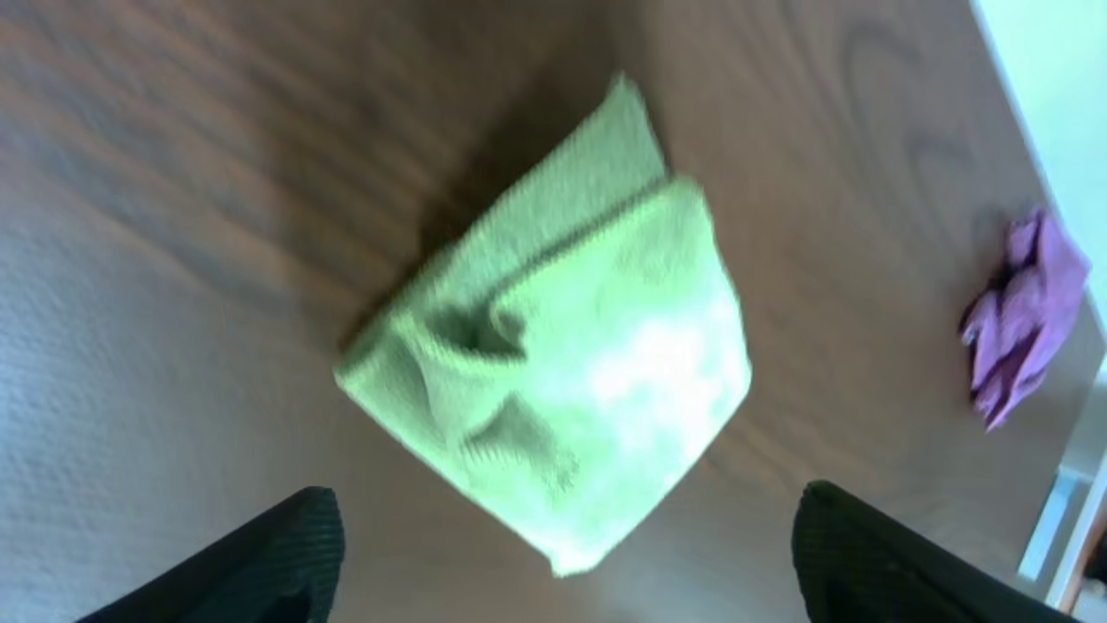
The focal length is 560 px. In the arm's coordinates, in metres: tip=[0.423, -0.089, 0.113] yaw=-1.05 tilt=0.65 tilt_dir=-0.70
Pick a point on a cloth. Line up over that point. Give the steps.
Cloth: pixel (547, 366)
Spot straight below the gripper: (363, 350)
Gap right in the image: about 0.054 m
Gap up in the image: about -0.008 m
Image right, in the arm's axes = (cos(yaw), sin(yaw)) = (cos(-1.05), sin(-1.05)) = (0.498, -0.867)
Image up, in the arm's axes = (-sin(yaw), cos(yaw)) = (0.867, 0.498)
Move = gap right * image right + gap up * image up = 0.054 * (0.498, -0.867) + (-0.008) * (0.867, 0.498) = (0.020, -0.051) m
Target = tip + move = (0.423, -0.089) + (0.020, -0.051) = (0.443, -0.140) m
Distance to move = sqrt(0.020^2 + (-0.051)^2) = 0.055 m
Lined up to begin with (within 0.02 m)? 0.055 >= 0.02, so no
